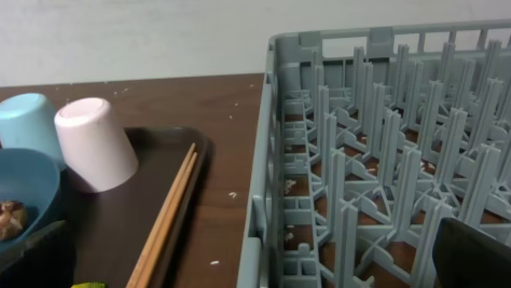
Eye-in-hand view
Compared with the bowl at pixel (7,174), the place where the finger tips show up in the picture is lower.
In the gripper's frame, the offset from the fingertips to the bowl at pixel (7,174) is 26.7 cm to the left, 13.1 cm down and 23.9 cm forward.
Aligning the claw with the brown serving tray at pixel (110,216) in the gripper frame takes 14.5 cm to the left and 15.4 cm down.
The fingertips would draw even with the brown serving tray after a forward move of 20.0 cm.
